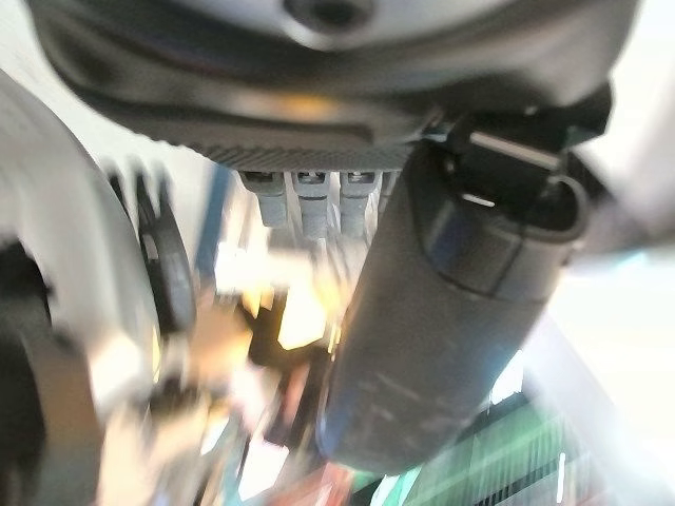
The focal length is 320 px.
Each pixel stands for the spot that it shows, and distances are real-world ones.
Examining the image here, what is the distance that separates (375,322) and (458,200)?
1.23 inches

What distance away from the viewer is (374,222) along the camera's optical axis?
0.141 m

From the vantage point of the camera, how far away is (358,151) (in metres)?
0.062

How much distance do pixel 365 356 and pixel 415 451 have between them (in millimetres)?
42

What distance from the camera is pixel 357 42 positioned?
0.137 feet

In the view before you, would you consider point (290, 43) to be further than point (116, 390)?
No

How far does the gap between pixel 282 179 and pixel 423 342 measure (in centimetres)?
9.0

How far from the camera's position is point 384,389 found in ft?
0.254

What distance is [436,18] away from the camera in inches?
1.55

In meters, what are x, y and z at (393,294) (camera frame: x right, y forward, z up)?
(0.008, 0.062, -0.006)

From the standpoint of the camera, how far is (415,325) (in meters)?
0.062

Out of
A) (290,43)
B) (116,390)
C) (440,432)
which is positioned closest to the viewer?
(290,43)

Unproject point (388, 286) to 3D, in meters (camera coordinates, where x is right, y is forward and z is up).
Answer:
(0.007, 0.062, -0.004)

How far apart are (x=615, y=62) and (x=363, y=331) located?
63 mm

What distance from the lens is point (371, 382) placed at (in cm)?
7.7

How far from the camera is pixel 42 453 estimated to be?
0.171m

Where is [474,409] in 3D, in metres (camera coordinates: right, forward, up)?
(0.029, 0.076, -0.034)

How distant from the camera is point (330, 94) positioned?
0.048 metres

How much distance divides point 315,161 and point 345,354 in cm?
4.7

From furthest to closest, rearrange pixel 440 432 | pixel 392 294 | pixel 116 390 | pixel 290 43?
pixel 116 390, pixel 440 432, pixel 392 294, pixel 290 43

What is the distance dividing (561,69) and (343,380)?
79mm

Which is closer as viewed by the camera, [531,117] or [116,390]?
[531,117]

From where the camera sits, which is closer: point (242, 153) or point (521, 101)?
point (521, 101)
